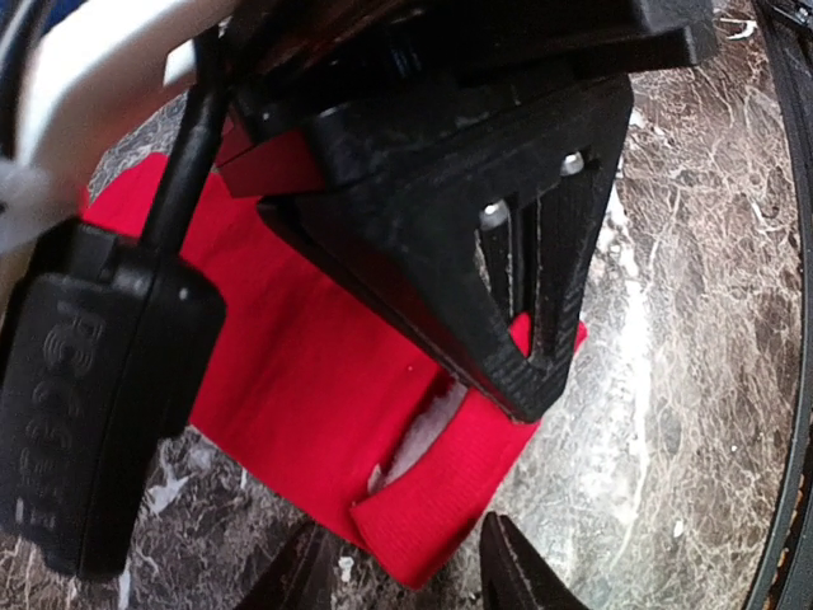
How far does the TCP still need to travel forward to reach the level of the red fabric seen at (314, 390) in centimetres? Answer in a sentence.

In the pointing direction, the distance still to close between the jaws and the red fabric is 4.4 cm.

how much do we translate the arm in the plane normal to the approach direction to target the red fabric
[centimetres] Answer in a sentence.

To aim the arm at the red fabric, jog it 2.6 cm left and 1.0 cm up.

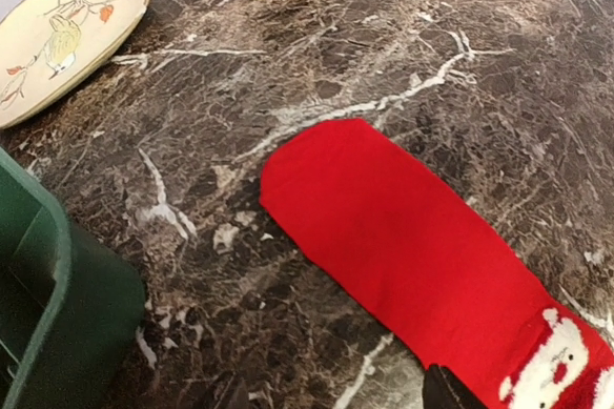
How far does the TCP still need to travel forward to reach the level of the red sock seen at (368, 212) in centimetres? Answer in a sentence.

In the pointing direction, the distance still to close between the jaws and the red sock is 10.4 cm.

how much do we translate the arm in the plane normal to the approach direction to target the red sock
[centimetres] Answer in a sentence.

To aim the arm at the red sock, jog it 1.9 cm right and 0.1 cm up.

